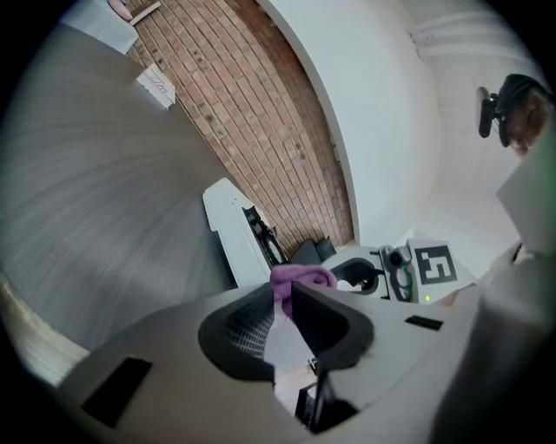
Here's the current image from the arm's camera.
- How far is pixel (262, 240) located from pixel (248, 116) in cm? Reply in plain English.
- About 68.2 centimetres, straight-line.
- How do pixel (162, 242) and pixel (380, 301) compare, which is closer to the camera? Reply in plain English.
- That's pixel (380, 301).
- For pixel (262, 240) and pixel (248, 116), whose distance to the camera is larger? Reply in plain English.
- Pixel (248, 116) is more distant.
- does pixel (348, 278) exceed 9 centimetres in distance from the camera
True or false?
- True.
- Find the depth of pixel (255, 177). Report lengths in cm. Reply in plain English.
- About 77.3 centimetres from the camera.
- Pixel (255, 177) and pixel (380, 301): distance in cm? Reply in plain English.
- Somewhere around 80.4 centimetres.
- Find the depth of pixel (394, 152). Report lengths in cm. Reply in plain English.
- Somewhere near 77.0 centimetres.
